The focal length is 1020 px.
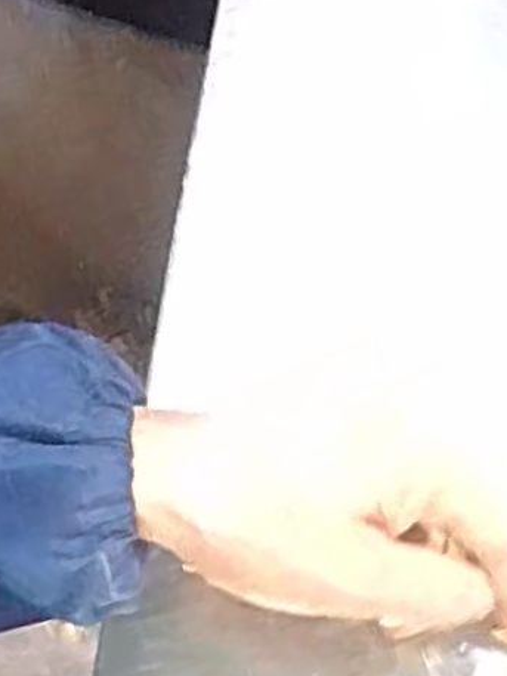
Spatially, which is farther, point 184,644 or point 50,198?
point 50,198

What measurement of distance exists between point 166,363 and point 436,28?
7.87 inches

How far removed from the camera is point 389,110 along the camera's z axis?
44.9 cm

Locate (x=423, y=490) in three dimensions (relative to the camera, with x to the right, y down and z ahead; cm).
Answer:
(4.8, 4.3, 28.7)

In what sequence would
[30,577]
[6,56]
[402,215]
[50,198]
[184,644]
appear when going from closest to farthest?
[30,577]
[184,644]
[402,215]
[6,56]
[50,198]

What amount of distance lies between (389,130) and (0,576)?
0.875 feet

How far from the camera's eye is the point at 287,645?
1.124 feet

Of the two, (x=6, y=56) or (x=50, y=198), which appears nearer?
(x=6, y=56)

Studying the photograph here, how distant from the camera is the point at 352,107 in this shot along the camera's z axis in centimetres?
45.2

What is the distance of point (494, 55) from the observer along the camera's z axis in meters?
0.451

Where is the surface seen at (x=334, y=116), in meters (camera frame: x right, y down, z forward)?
(0.036, -0.099, 0.453)

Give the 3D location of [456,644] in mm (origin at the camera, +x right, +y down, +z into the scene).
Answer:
(67, 101, 337)

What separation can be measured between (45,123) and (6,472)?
44.5 centimetres

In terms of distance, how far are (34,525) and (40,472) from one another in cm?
1.4

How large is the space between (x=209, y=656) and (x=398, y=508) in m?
0.098

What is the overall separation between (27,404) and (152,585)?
0.336 feet

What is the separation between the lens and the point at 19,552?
0.873 ft

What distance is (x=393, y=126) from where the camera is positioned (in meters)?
0.446

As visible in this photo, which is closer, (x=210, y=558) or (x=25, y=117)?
(x=210, y=558)

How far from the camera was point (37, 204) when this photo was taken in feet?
2.375

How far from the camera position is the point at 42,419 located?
27.5 cm

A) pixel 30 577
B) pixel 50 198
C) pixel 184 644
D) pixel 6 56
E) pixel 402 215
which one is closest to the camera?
pixel 30 577

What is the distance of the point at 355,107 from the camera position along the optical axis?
0.451 meters
